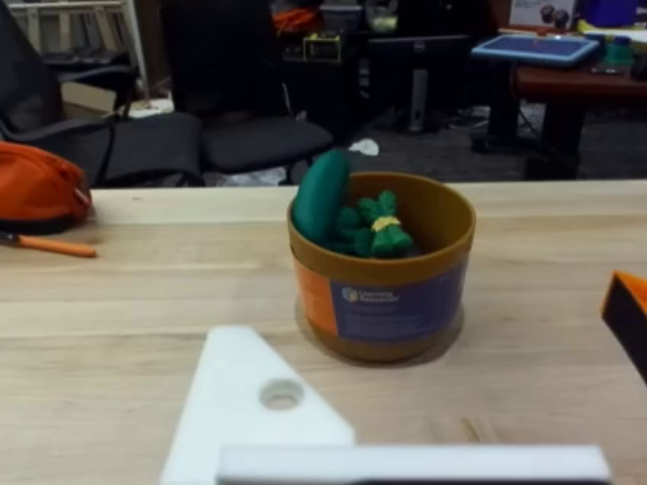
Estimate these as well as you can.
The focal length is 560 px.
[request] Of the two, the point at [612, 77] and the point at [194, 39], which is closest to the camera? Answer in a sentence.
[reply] The point at [612, 77] is closer to the camera.
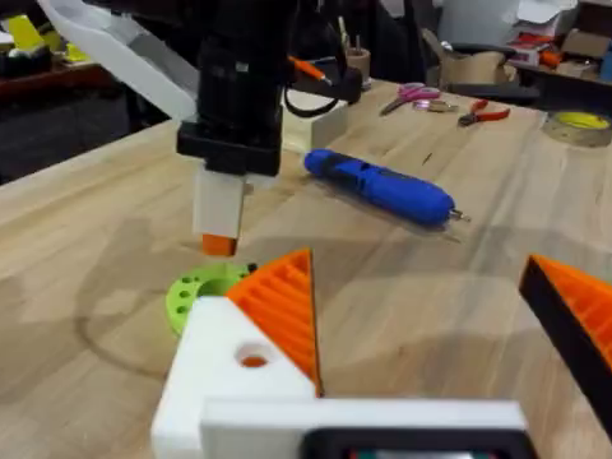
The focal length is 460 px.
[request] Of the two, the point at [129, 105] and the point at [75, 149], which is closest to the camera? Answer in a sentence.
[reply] The point at [129, 105] is closer to the camera.
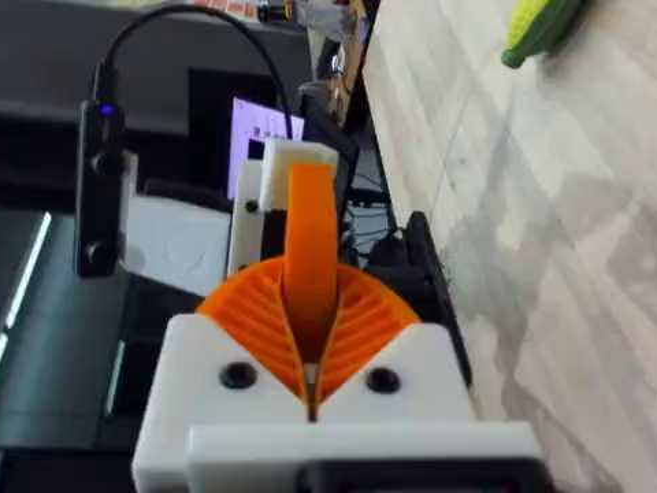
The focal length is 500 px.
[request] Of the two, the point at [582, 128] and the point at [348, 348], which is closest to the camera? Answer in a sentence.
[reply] The point at [348, 348] is closer to the camera.
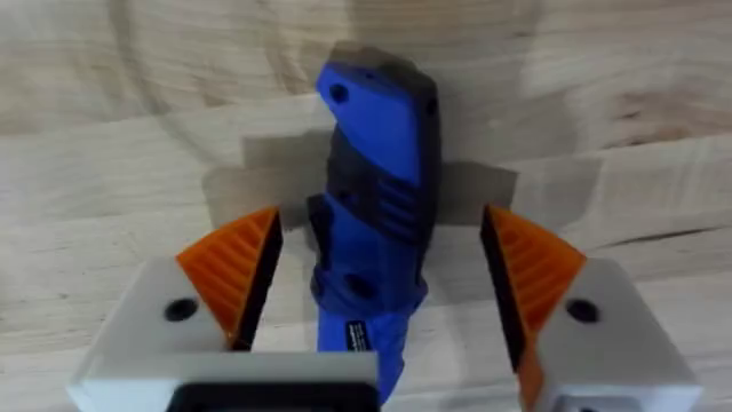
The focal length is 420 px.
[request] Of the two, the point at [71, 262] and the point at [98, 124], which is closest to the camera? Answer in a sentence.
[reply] The point at [98, 124] is closer to the camera.
